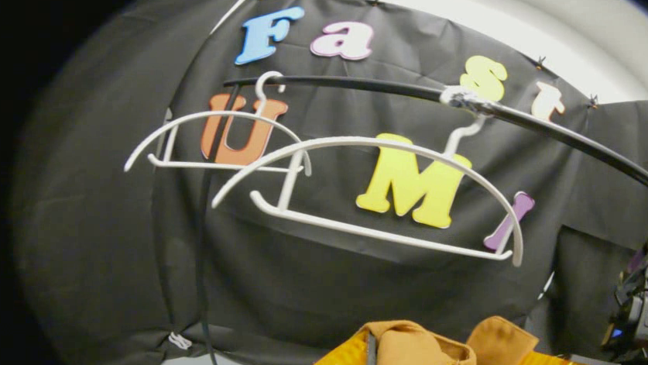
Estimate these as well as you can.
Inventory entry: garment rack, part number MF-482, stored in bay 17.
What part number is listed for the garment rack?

The garment rack's part number is MF-482.

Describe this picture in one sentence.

Two white hangers hang from a black rail in front of a dark backdrop with colourful letters on it, and an orange-brown garment shows at the bottom.

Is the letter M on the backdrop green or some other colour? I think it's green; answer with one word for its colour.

Yellow

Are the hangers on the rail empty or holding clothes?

Empty, with no clothes on them

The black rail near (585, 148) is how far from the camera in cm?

roughly 13.2 cm

